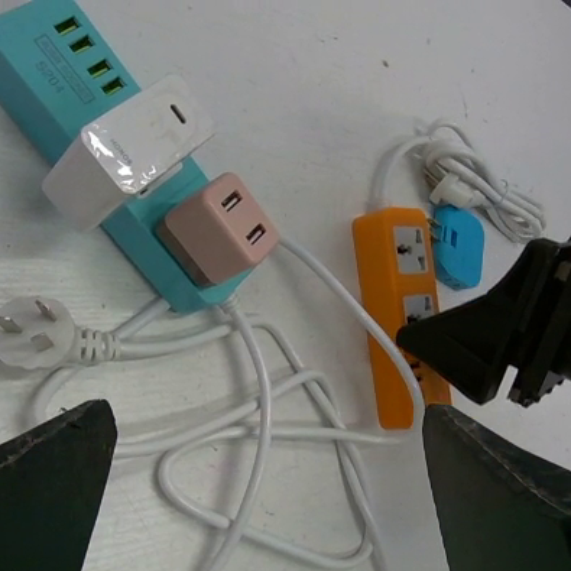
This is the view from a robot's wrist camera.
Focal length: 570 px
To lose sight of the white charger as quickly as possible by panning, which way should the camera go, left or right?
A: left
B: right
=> B
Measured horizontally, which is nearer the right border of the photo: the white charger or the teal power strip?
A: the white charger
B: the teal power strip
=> A
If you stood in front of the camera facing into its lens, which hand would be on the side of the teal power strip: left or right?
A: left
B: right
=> B
